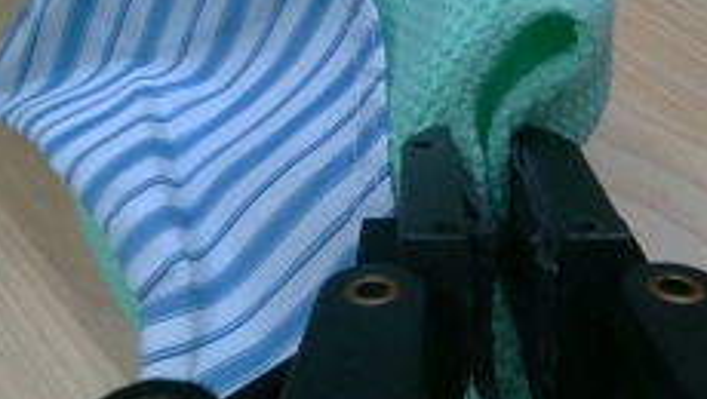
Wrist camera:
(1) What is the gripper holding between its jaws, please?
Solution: A green textured cloth
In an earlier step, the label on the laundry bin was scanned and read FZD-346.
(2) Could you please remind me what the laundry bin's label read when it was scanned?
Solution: The laundry bin's label read FZD-346.
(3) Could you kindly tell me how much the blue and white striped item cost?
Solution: I'm sorry, but I can't tell its price from the photo.
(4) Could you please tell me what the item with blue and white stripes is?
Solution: It is a piece of striped cloth.
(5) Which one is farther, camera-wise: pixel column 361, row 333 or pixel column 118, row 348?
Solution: Pixel column 118, row 348
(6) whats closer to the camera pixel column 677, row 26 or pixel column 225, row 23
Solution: Pixel column 225, row 23
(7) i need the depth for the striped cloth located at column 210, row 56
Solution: About 14.7 cm
